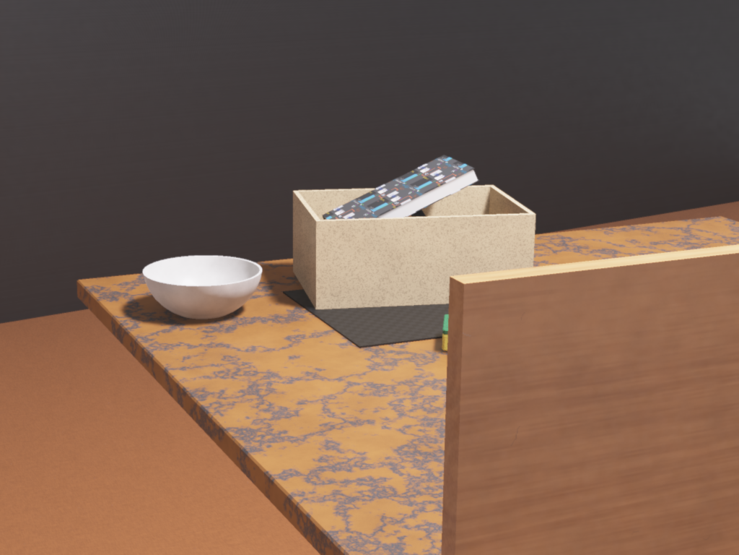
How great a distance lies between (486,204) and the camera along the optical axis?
206.9cm

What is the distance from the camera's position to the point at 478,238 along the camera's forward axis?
6.147 ft

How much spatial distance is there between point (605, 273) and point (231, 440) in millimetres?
577

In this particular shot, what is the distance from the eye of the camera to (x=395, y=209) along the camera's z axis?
73.76 inches

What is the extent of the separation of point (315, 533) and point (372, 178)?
4.306 m

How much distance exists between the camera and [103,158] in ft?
15.727

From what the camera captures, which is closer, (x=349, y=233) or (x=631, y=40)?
(x=349, y=233)

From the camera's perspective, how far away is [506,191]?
5.923 meters

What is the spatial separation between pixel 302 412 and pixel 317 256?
39.0cm

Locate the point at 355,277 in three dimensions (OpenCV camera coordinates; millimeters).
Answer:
(-19, 0, 1852)

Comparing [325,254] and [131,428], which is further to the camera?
[131,428]

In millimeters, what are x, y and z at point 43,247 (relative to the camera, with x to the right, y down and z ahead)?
(-1107, -102, 4736)

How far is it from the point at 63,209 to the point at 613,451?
155.90 inches

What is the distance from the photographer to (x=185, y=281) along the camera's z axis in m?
1.890

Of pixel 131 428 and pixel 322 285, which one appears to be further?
pixel 131 428

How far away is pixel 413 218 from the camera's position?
1.847m

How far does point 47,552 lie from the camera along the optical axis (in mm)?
3068
